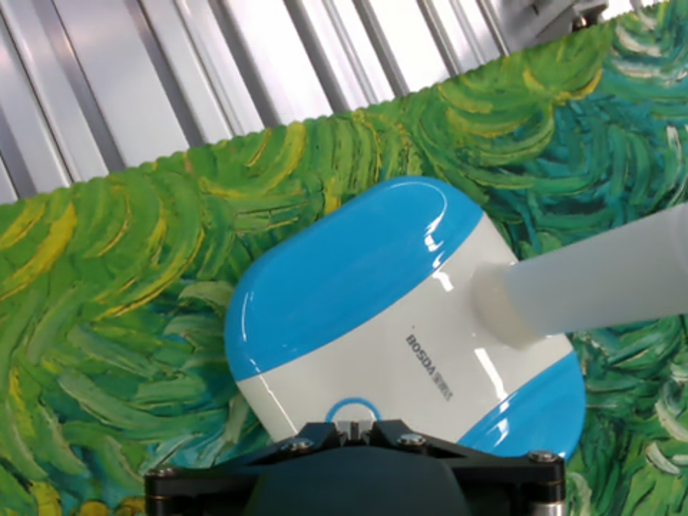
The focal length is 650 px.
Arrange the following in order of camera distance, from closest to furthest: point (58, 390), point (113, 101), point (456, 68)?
point (58, 390) → point (113, 101) → point (456, 68)

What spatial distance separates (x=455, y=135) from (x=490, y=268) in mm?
93

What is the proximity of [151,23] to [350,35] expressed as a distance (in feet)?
0.348

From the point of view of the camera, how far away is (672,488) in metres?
0.368

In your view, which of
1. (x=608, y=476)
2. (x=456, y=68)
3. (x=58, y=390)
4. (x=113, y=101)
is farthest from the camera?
(x=456, y=68)

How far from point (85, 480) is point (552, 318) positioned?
20.9 cm

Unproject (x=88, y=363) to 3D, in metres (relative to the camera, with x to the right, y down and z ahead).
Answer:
(-0.111, 0.046, 0.283)

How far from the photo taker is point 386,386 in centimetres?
29.2

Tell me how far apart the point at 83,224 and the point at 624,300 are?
0.229 metres

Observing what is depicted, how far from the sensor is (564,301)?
26.5cm

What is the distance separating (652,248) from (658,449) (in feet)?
0.691

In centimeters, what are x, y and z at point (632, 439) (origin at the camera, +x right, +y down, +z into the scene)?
(16.5, 10.4, 36.6)

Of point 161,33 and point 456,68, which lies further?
point 456,68

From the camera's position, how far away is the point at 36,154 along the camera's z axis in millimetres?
297

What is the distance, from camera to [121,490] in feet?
0.906

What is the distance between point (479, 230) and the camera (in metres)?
0.334

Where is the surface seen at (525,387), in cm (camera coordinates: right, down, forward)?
(8.9, 6.4, 31.6)

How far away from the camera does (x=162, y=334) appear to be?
296 millimetres

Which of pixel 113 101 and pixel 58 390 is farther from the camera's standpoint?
pixel 113 101

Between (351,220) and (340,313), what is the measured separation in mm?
47

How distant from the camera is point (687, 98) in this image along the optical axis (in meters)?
0.437

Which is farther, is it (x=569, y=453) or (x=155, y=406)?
(x=569, y=453)

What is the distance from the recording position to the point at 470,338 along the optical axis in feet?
1.017
